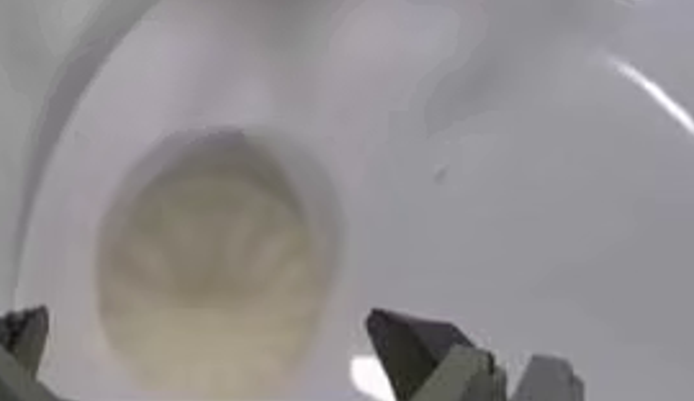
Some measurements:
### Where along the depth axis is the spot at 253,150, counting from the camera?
roughly 306 millimeters

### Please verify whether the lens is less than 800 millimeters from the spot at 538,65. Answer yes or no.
yes

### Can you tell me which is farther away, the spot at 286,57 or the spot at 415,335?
the spot at 286,57

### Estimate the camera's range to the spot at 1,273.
roughly 302 millimeters

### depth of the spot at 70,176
roughly 282 millimeters

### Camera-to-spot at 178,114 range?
roughly 294 millimeters

